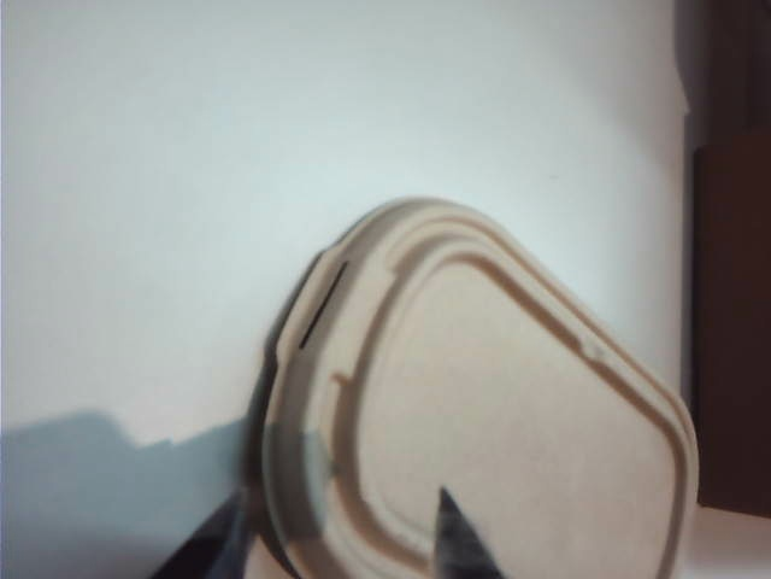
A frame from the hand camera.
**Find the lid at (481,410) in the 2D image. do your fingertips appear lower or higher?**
lower

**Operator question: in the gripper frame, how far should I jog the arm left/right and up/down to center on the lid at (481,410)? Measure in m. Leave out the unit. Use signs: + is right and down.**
(0.034, 0.031)

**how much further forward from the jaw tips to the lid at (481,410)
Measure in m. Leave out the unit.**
0.061

